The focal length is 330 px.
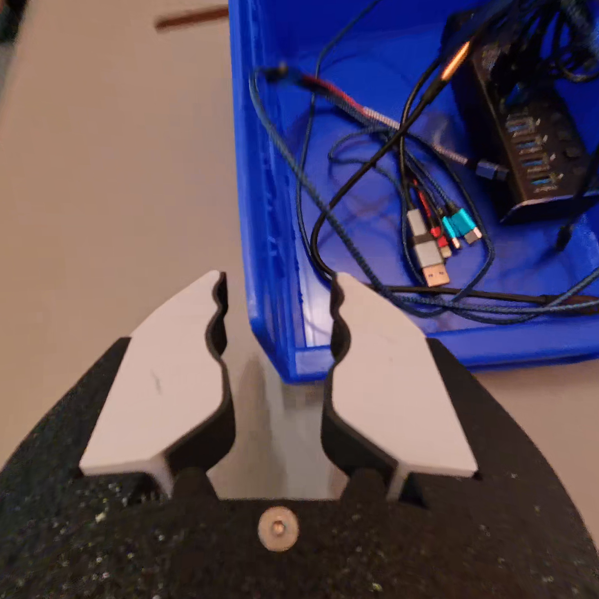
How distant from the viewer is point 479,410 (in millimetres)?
73

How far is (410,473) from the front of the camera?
0.203ft

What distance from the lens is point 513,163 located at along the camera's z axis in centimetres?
20.7

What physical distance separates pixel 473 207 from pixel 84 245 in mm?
283

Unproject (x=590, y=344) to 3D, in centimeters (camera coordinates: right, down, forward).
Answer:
(12.4, 1.9, 14.9)

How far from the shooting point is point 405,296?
0.190 meters

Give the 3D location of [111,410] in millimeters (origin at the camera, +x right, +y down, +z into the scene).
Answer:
(-41, 24, 68)

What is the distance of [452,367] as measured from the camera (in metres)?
0.084

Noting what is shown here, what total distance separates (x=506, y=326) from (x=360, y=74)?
23.1cm

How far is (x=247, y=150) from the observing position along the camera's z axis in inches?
5.31

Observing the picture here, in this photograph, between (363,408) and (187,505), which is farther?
(363,408)

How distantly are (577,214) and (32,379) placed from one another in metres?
0.366

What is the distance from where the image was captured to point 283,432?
0.194 meters

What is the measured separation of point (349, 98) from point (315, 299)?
16.8 centimetres

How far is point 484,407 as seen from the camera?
0.074 metres

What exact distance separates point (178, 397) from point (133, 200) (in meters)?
0.236

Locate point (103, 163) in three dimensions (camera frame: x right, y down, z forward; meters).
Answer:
(-0.167, -0.115, 0.272)

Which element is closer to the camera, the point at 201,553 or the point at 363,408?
the point at 201,553

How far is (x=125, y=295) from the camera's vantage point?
0.231 m

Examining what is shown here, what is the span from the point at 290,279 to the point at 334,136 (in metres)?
0.136
